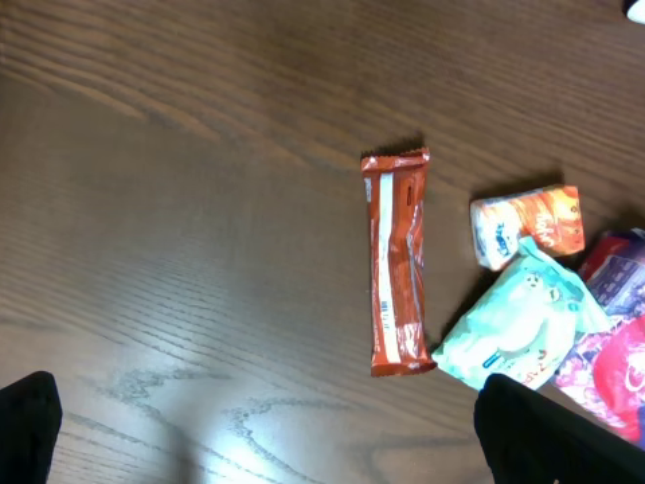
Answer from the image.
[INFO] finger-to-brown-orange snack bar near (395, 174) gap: 10.8 inches.
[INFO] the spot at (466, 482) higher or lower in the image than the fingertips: Lower.
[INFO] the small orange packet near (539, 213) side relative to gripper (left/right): Right.
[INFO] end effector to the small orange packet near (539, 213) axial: 9.2 inches.
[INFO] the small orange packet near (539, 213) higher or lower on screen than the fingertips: Higher.
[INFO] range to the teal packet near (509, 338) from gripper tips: 11.7 inches.
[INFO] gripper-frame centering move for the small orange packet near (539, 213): 8.1 inches to the right, 2.0 inches down.
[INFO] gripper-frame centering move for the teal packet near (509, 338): 7.2 inches to the right, 5.3 inches down.
